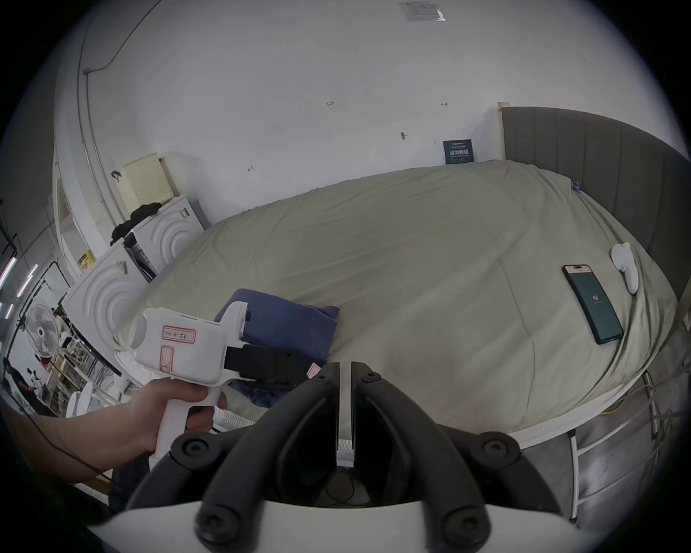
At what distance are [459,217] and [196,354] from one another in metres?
0.555

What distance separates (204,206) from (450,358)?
6.233ft

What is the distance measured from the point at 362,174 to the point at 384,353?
1.130 metres

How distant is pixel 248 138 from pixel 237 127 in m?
0.124

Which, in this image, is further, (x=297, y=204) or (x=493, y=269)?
(x=297, y=204)

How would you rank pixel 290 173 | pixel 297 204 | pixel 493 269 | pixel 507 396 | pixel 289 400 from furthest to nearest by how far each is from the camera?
pixel 290 173
pixel 297 204
pixel 493 269
pixel 507 396
pixel 289 400

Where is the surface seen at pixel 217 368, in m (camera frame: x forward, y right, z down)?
(0.156, -0.118, 0.085)

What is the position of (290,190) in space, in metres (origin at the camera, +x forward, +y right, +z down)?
(1.259, -0.358, -0.565)

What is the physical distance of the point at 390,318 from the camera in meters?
0.294

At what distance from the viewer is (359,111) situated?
0.898 metres

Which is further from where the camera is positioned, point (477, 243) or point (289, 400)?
point (477, 243)

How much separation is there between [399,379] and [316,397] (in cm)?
18.2

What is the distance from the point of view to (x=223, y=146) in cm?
108.4

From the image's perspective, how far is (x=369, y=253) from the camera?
0.435m

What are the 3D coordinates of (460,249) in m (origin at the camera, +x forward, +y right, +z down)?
(0.361, 0.224, -0.052)

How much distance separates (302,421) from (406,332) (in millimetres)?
232

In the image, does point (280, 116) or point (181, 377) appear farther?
point (280, 116)

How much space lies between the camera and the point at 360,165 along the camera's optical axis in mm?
1101

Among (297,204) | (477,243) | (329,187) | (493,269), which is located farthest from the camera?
(329,187)

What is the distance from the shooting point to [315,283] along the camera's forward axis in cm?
40.7

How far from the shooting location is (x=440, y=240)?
40.1 cm

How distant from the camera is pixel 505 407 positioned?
0.490ft

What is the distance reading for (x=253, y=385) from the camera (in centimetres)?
17.2
